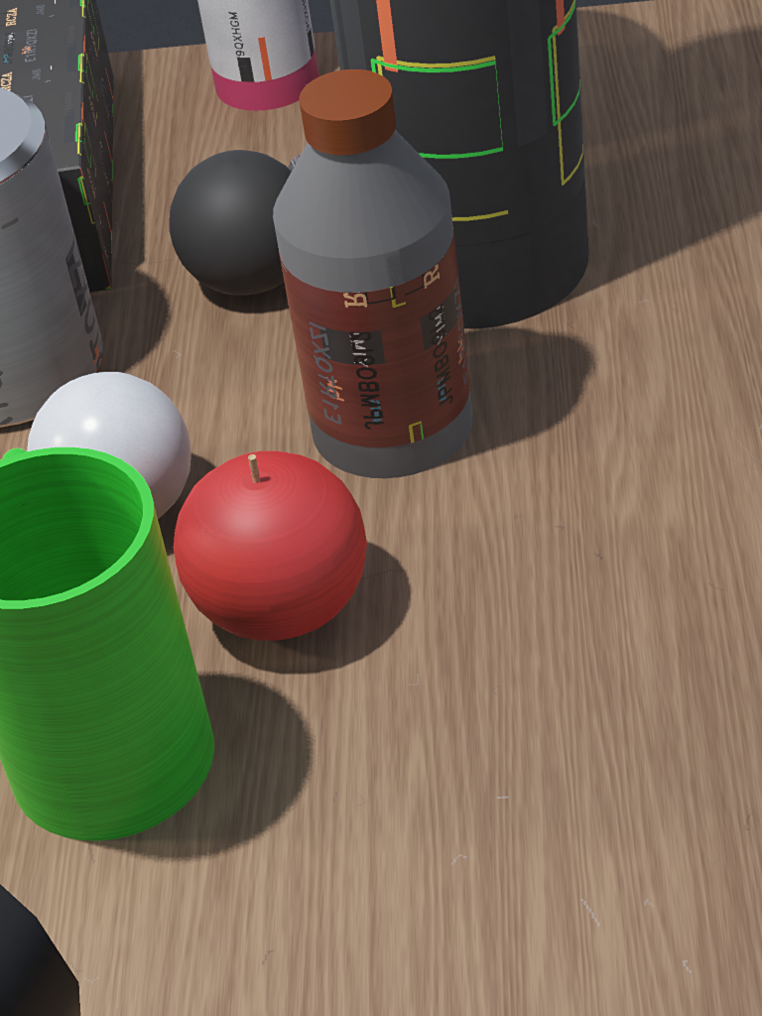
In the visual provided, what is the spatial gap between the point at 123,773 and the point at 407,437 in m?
0.17

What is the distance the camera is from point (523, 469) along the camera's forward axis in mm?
724

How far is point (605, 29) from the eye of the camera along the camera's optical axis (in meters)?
0.93

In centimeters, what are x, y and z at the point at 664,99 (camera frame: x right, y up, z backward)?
(12.3, 17.7, -88.5)

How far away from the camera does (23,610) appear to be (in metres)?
0.56

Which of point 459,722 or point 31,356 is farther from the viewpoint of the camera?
point 31,356

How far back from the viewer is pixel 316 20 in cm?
249.3

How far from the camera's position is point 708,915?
58.1cm

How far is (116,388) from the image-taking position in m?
0.69

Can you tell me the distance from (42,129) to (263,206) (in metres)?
0.10

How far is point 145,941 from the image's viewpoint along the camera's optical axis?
1.955 feet

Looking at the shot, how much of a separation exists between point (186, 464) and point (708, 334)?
206 millimetres

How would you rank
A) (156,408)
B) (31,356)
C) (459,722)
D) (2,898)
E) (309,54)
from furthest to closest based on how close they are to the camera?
(309,54) > (31,356) > (156,408) > (459,722) > (2,898)

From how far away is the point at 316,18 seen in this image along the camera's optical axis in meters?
2.50

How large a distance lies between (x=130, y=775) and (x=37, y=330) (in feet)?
0.68

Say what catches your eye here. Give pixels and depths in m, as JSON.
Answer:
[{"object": "bottle", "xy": [372, 286], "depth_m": 0.670}]

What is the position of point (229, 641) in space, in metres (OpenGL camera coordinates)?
(-0.050, -0.044, -0.680)

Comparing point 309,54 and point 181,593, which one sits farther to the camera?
point 309,54
